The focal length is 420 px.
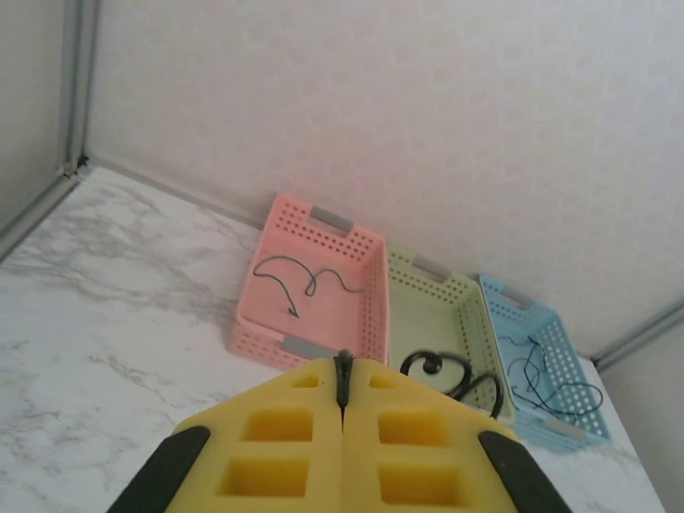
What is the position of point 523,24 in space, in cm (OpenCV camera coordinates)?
(23.9, -30.3, 54.0)

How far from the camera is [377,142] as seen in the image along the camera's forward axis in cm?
66.5

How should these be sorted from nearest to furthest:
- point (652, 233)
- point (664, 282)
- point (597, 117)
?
point (597, 117), point (652, 233), point (664, 282)

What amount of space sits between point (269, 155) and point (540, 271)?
1.888 ft

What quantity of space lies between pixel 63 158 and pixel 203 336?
39.1 cm

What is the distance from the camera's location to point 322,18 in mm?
553

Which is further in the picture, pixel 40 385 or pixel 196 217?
pixel 196 217

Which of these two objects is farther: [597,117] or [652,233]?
[652,233]

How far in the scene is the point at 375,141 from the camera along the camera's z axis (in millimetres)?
664

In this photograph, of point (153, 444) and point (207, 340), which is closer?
point (153, 444)

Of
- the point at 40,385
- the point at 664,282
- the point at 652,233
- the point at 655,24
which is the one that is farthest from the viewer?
the point at 664,282

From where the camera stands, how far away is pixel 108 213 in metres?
0.625

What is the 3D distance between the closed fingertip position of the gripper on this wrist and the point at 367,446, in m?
0.034

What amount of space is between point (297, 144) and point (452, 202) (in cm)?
28.6

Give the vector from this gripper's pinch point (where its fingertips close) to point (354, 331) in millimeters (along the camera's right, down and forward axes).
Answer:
(22, 94, 582)

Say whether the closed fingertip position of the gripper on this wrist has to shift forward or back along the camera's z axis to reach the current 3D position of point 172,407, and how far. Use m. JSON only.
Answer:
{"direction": "forward", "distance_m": 0.380}

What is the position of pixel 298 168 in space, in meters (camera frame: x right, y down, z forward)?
(-0.070, -0.147, 0.705)

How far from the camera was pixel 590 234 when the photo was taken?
0.767 metres

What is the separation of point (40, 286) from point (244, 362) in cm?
26.4

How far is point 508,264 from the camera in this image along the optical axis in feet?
2.714

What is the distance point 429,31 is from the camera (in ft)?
1.814

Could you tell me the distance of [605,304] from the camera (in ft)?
2.928

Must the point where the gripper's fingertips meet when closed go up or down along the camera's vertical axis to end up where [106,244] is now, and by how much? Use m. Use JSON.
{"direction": "up", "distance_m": 0.046}

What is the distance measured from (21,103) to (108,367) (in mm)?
357

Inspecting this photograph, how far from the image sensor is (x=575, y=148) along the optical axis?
65.2 cm

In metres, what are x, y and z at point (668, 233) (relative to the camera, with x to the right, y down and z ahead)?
(0.605, -0.041, 0.760)

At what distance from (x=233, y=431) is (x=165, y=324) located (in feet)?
1.723
